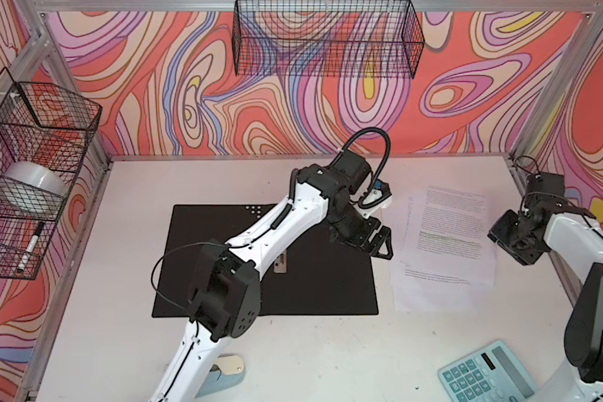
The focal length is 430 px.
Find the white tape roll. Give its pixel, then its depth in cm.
(26, 179), 75.2 cm
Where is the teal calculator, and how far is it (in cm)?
(487, 383), 82.3 cm
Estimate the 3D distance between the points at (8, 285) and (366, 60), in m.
0.922
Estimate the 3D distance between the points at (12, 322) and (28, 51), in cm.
55.4
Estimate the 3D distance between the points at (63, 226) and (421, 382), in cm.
89.1
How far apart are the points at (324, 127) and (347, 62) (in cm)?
20.6
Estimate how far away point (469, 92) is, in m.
1.139
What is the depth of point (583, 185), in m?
1.007
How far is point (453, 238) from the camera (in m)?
1.064
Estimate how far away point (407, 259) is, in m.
1.023
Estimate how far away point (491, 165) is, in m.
1.251
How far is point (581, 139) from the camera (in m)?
1.038
